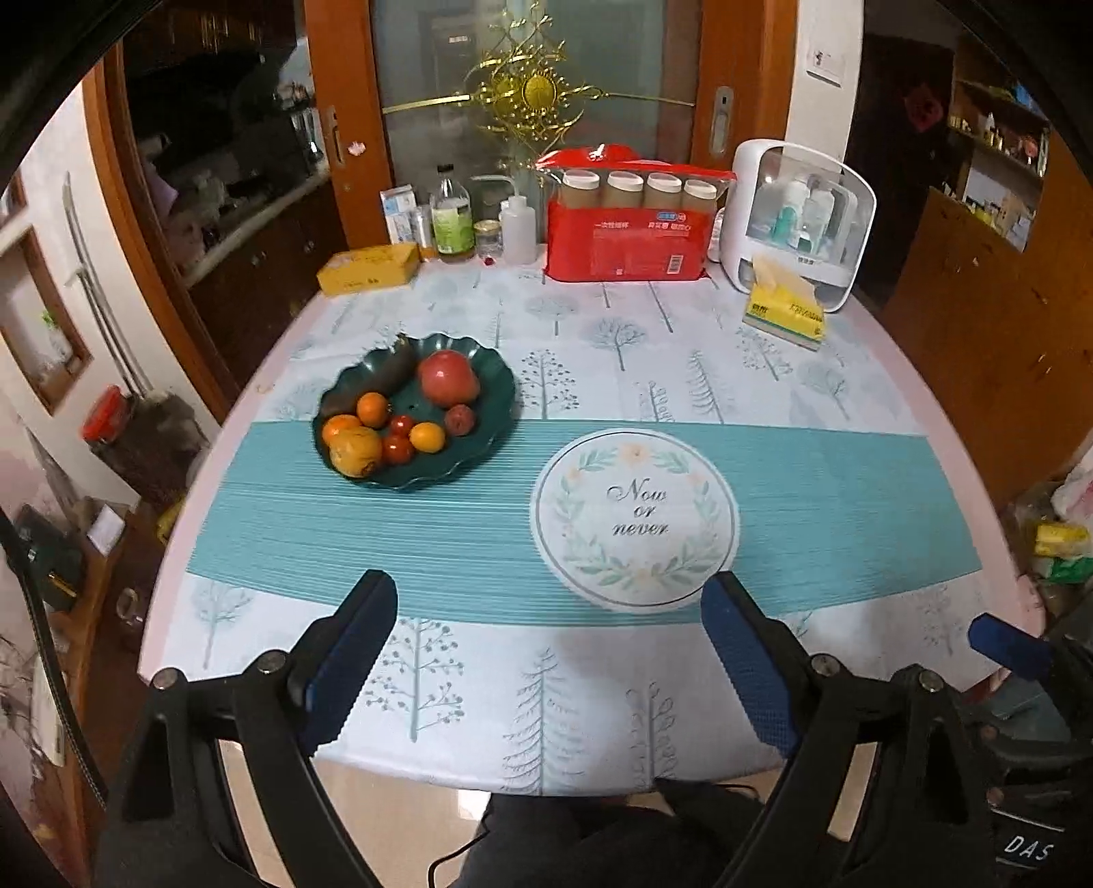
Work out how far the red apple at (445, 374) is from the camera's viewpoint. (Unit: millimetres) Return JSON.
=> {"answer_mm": 420}
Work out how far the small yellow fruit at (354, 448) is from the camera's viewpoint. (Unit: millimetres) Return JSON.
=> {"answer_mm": 368}
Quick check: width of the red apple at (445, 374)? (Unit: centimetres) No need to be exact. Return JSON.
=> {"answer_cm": 6}
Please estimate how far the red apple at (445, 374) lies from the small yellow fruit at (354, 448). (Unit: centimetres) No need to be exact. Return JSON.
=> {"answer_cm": 12}
